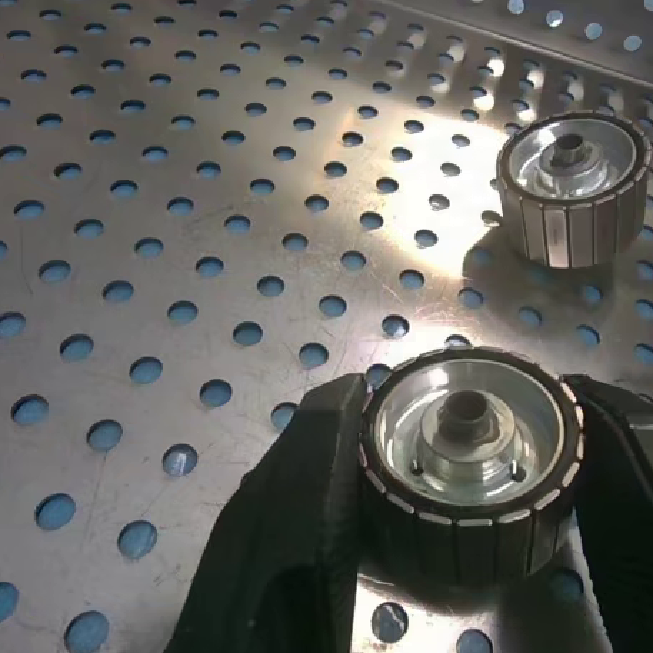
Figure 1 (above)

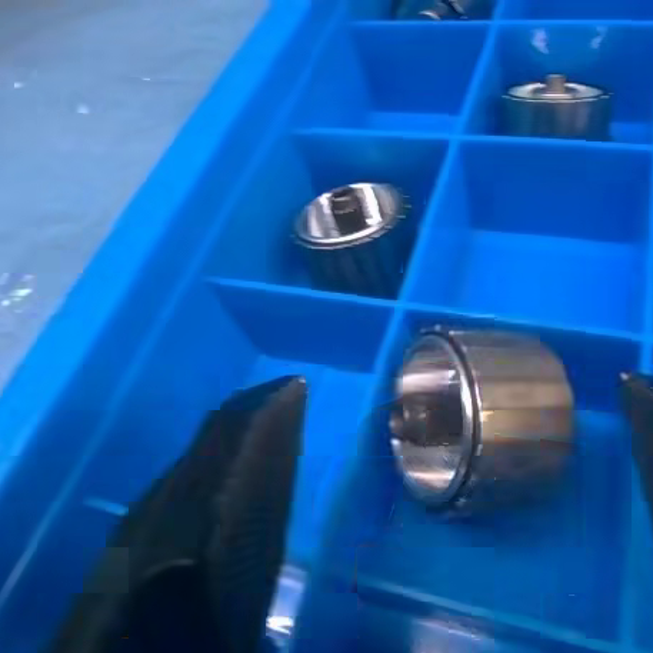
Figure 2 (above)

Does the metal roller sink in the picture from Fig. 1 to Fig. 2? Yes
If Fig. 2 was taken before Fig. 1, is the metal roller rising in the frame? Yes
